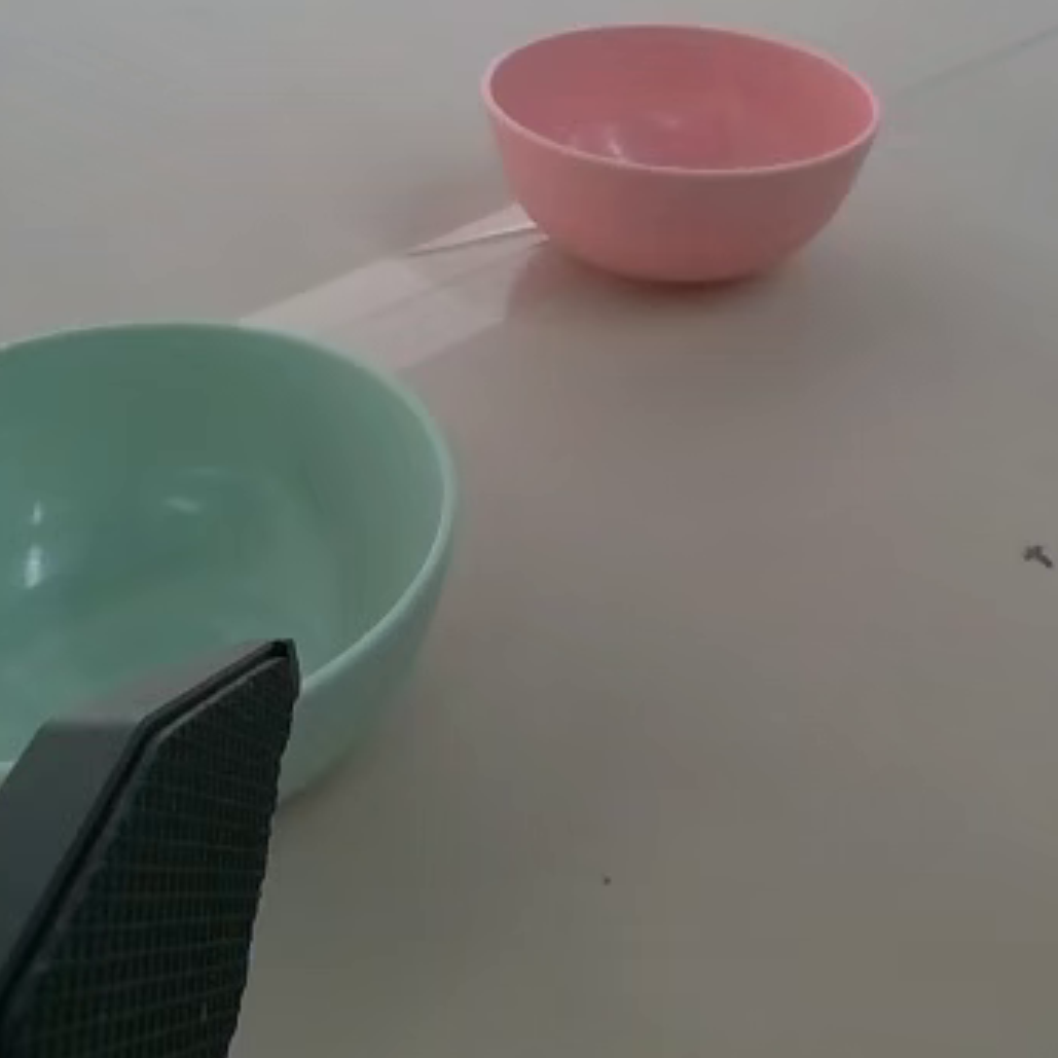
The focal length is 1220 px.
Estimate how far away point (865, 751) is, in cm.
26.2
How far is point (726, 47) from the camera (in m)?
0.457
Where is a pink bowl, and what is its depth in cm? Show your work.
Pixel: (714, 180)
Endpoints: (501, 152), (865, 152)
Apparent span = 865 - 501 = 364 px
Physical span: about 11.3 cm
Distance from the camera = focal length * physical span / apparent span = 1220 * 11.3 / 364 = 37.9 cm
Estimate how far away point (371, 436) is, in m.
0.264
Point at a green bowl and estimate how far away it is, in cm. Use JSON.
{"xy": [63, 516], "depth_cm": 27.8}
